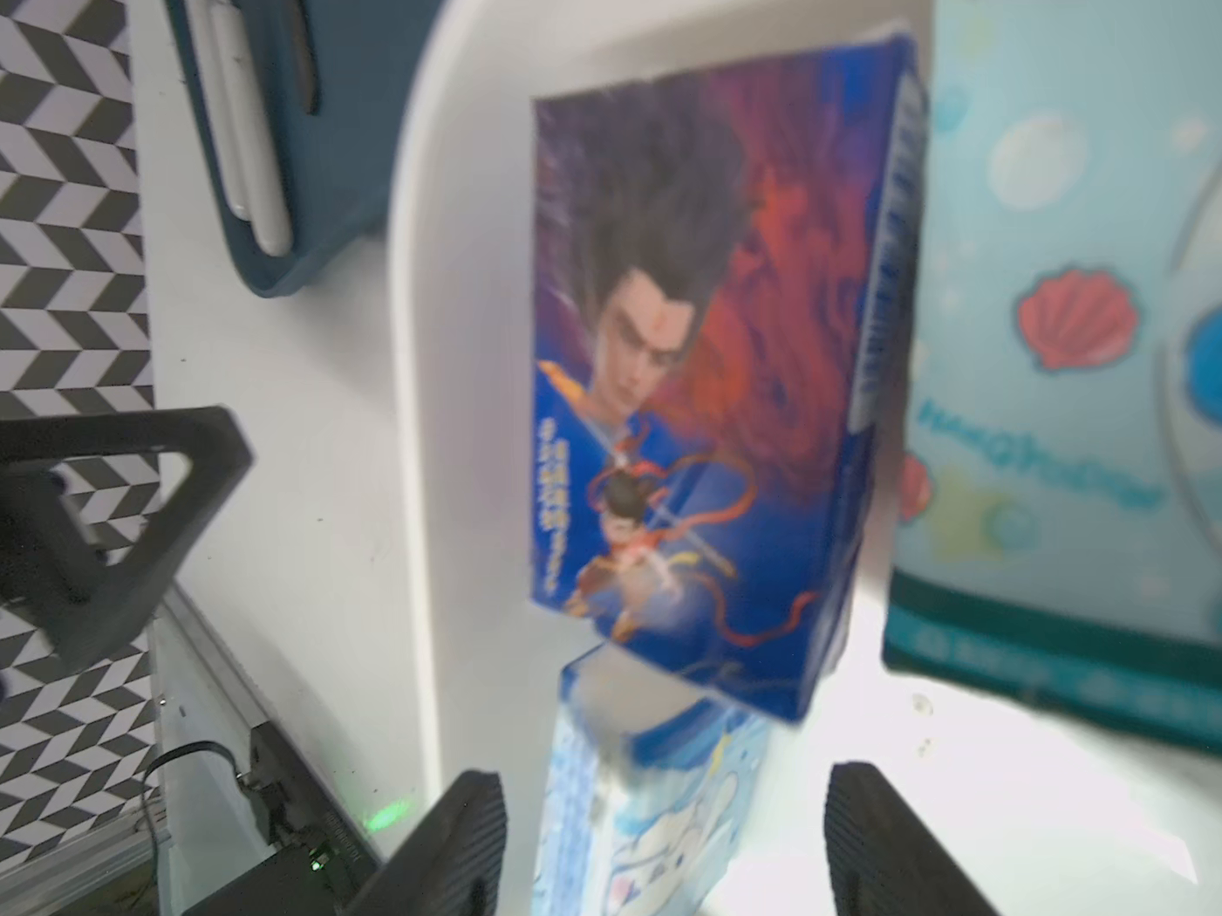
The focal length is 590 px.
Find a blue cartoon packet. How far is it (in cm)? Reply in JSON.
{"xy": [727, 184], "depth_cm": 7.0}
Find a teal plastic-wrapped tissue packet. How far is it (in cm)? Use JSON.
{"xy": [1163, 482], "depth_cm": 5.1}
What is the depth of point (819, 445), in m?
0.07
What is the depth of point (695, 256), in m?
0.07
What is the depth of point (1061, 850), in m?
0.11
